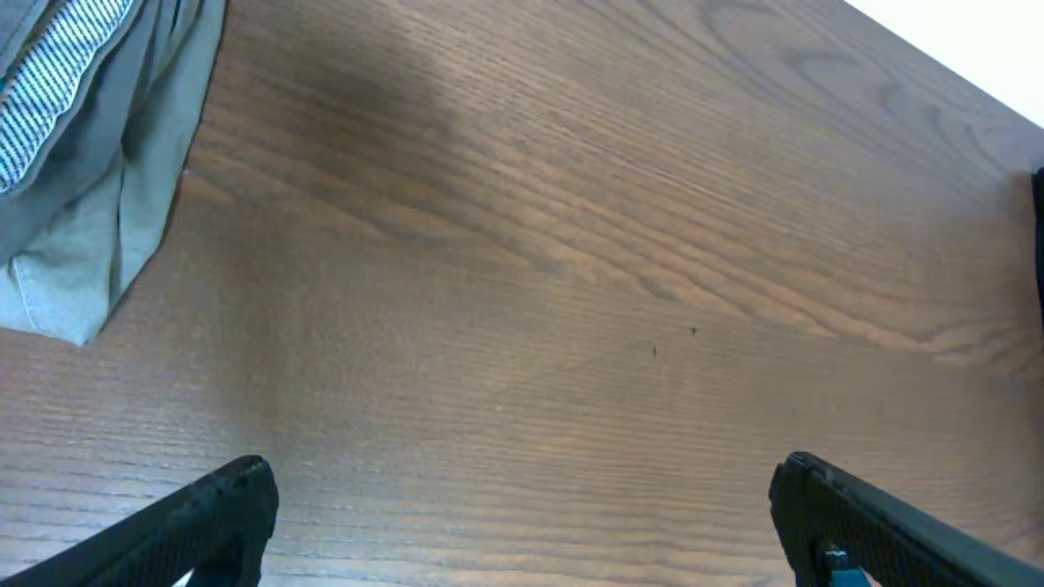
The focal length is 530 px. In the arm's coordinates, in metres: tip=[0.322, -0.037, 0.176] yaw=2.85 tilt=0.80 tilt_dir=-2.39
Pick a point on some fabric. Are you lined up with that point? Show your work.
Fabric: at (67, 278)
Where the gripper would land if it went straight down: (344, 431)
Gap right in the image ~ -0.109 m
Gap up in the image ~ 0.057 m
Image right, in the arm's axes = (cos(yaw), sin(yaw)) = (cos(2.85), sin(2.85)) = (-0.958, 0.287)
Image up, in the arm's axes = (-sin(yaw), cos(yaw)) = (-0.287, -0.958)
Move = gap right * image right + gap up * image up = -0.109 * (-0.958, 0.287) + 0.057 * (-0.287, -0.958) = (0.088, -0.086) m
Goal = tip + move = (0.322, -0.037) + (0.088, -0.086) = (0.410, -0.123) m
Length of the move = sqrt(0.088**2 + (-0.086)**2) = 0.123 m
Lined up (within 0.02 m)? 0.123 >= 0.02, so no
